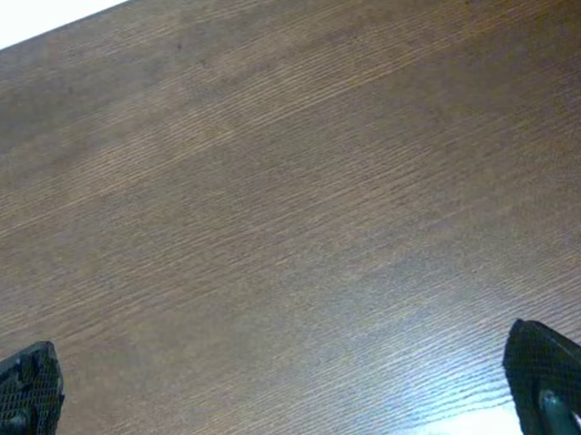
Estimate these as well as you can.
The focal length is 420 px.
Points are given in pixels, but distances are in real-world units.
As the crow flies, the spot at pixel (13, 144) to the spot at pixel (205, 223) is 6.6 inches.
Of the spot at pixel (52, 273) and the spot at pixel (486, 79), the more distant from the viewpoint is the spot at pixel (486, 79).
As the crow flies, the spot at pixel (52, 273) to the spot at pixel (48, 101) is 5.5 inches.
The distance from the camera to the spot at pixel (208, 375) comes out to 12.1 inches.
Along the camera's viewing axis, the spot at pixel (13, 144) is 12.5 inches out.
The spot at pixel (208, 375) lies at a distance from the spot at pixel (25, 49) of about 11.9 inches.
